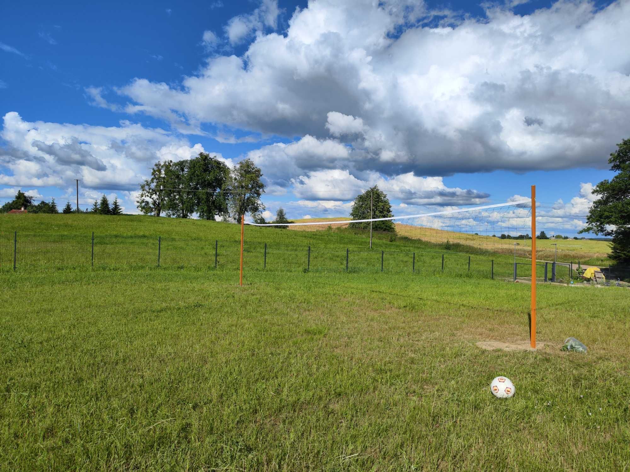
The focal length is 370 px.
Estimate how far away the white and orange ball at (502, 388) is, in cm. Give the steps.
Opposite edges: (490, 387), (515, 387)
Physical span ~ 27.5 cm
Span in pixels = 515 - 490 = 25 px
Depth = focal length * physical span / span in pixels = 370 * 27.5 / 25 = 407.0 cm
